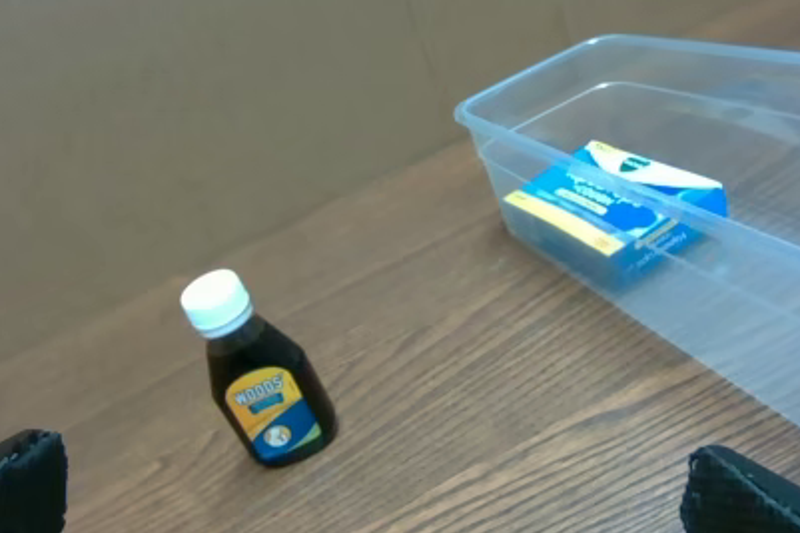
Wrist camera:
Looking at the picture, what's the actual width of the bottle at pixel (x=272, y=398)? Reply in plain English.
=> 48 mm or so.
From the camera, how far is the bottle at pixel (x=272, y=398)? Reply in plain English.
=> The bottle at pixel (x=272, y=398) sits about 326 mm away.
